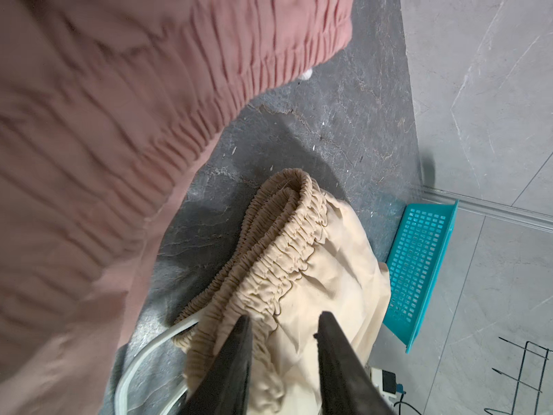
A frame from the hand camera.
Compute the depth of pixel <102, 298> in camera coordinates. Approx. 9.5 centimeters
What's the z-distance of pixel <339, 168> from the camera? Approx. 26.7 centimeters
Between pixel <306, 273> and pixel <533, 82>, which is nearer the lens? Pixel <306, 273>
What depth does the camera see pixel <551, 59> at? Approx. 27.5 centimeters
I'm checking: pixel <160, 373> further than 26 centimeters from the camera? No
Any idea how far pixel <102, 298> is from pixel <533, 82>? Approx. 52.7 centimeters
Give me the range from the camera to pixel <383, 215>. Approx. 45.7 centimeters
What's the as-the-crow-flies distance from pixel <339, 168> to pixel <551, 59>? Approx. 31.0 centimeters
